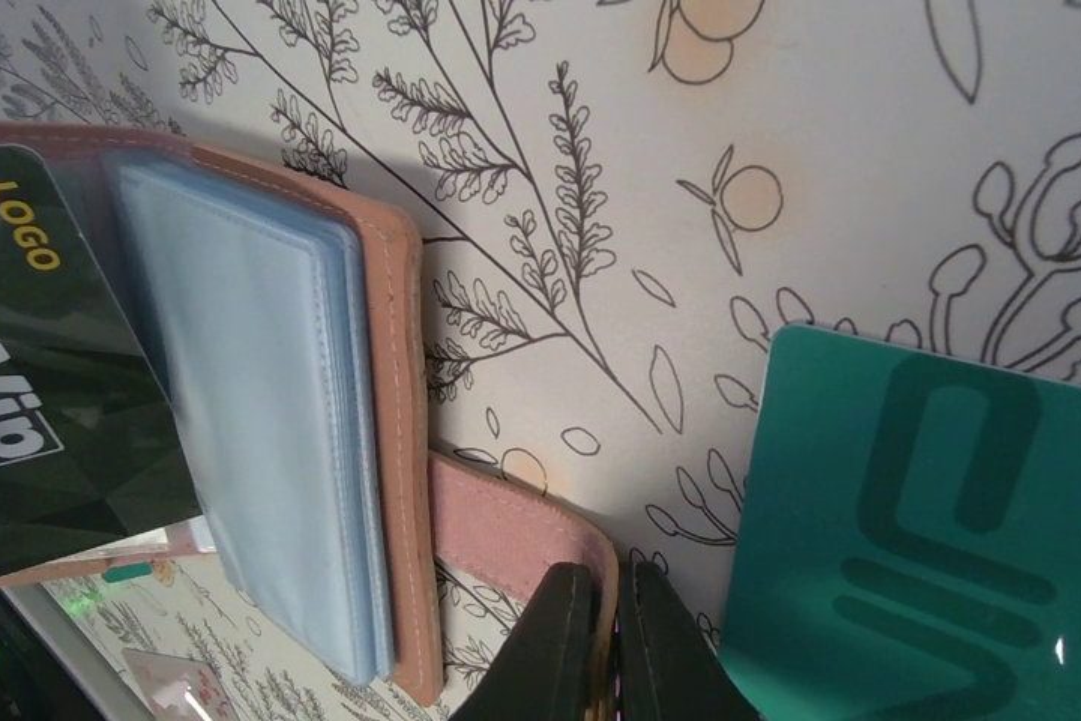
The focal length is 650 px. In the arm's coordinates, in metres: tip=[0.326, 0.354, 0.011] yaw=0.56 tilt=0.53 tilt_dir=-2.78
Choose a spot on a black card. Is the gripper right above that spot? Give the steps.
Black card: pixel (78, 476)
Spot straight below the gripper: (613, 595)
Offset right in the image ~ -0.108 m
Offset up in the image ~ 0.003 m
Image right, in the arm's axes = (cos(yaw), sin(yaw)) = (cos(0.56), sin(0.56)) = (0.847, 0.531)
Image up, in the arm's axes = (-sin(yaw), cos(yaw)) = (-0.531, 0.847)
Move = offset right * image right + offset up * image up = -0.108 * (0.847, 0.531) + 0.003 * (-0.531, 0.847) = (-0.093, -0.055) m
New position = tip + move = (0.326, 0.354) + (-0.093, -0.055) = (0.233, 0.299) m
Length of the move = sqrt((-0.093)**2 + (-0.055)**2) = 0.108 m
Lined up (within 0.02 m)? 0.108 >= 0.02, so no
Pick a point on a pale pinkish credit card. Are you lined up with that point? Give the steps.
Pale pinkish credit card: pixel (179, 684)
Spot straight below the gripper: (613, 595)
Offset right in the image ~ -0.190 m
Offset up in the image ~ -0.122 m
Image right, in the arm's axes = (cos(yaw), sin(yaw)) = (cos(0.56), sin(0.56)) = (0.847, 0.531)
Image up, in the arm's axes = (-sin(yaw), cos(yaw)) = (-0.531, 0.847)
Move = offset right * image right + offset up * image up = -0.190 * (0.847, 0.531) + (-0.122) * (-0.531, 0.847) = (-0.096, -0.204) m
New position = tip + move = (0.326, 0.354) + (-0.096, -0.204) = (0.230, 0.150) m
Length of the move = sqrt((-0.096)**2 + (-0.204)**2) = 0.225 m
Lined up (within 0.02 m)? 0.225 >= 0.02, so no
